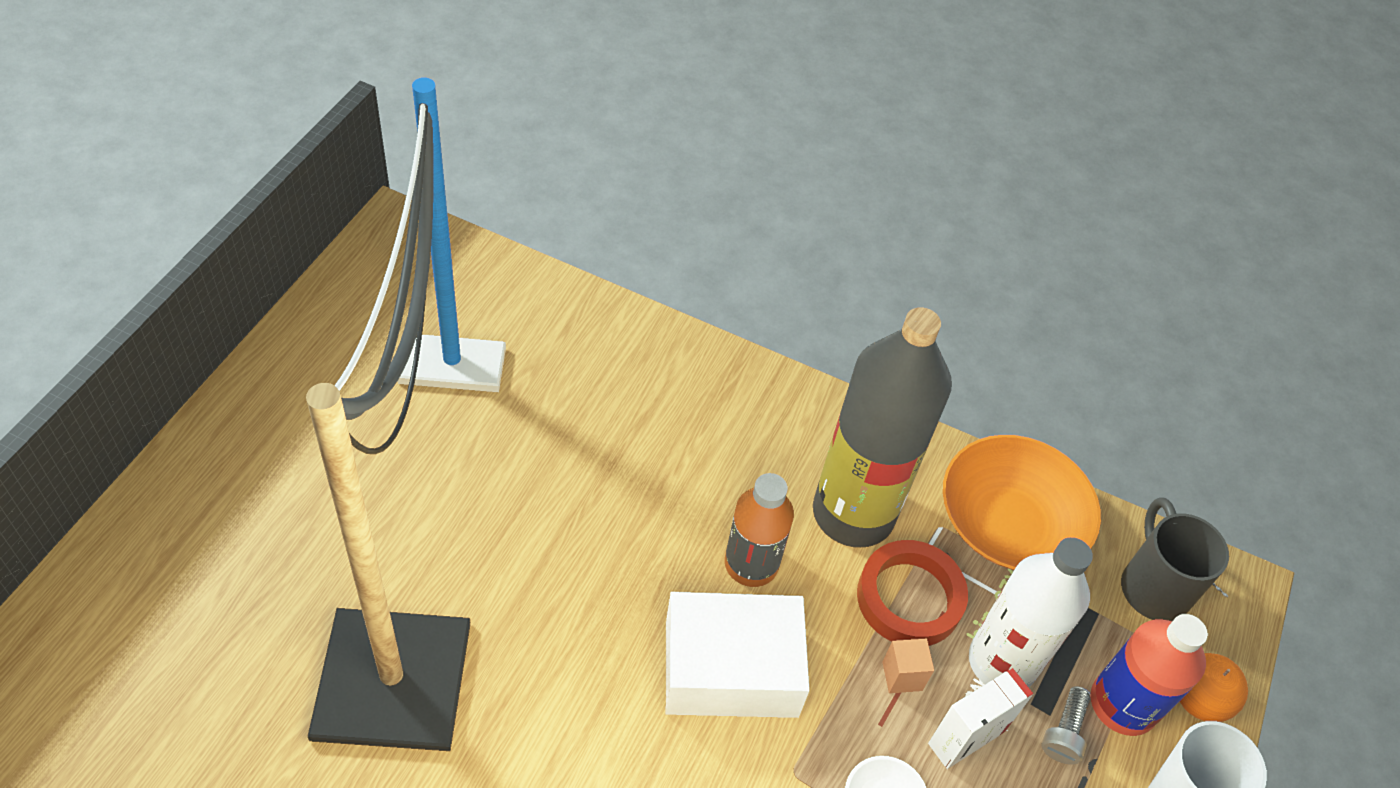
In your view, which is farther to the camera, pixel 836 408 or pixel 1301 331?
pixel 1301 331

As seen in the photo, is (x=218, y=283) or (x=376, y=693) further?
(x=218, y=283)

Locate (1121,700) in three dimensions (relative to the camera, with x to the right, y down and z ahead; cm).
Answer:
(38.6, 28.1, 118.7)

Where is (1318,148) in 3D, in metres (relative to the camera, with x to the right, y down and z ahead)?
(1.421, -0.564, 2.981)

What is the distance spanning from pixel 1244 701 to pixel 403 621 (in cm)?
78.8

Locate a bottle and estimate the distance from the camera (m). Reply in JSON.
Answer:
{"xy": [1033, 613], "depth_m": 1.120}

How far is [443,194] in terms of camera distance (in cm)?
118.8

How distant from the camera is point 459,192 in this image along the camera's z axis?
265.4cm

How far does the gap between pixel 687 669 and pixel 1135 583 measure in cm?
46.7

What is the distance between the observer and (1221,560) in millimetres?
1256

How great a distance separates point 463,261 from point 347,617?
46.4cm

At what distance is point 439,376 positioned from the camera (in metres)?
1.378

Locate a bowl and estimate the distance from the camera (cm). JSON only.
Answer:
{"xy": [1018, 499], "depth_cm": 136.4}

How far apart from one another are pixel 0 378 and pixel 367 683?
4.876ft

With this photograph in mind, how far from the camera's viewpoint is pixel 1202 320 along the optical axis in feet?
8.641

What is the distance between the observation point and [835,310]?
2560mm

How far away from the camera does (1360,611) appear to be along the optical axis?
2264mm

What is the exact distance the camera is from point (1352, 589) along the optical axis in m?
2.289

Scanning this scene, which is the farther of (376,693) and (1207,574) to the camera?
(1207,574)
